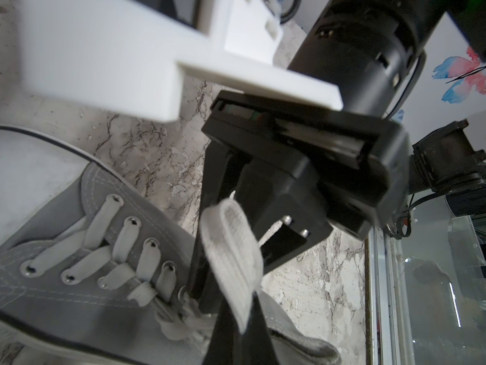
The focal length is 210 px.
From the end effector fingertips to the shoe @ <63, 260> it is 3 inches.
